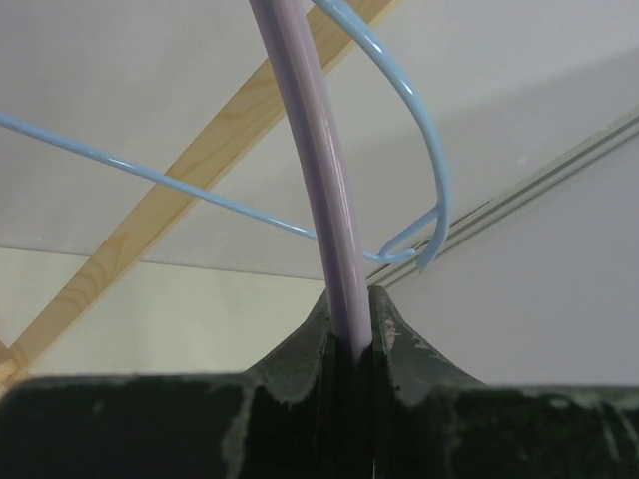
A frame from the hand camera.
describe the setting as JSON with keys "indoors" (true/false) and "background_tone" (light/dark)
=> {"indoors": true, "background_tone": "light"}
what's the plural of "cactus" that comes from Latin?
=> cacti
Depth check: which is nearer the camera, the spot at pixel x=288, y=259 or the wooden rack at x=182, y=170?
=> wooden rack at x=182, y=170
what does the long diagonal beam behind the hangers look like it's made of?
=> It looks like light-colored wood with visible grain.
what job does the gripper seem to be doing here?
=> handling clothes hangers
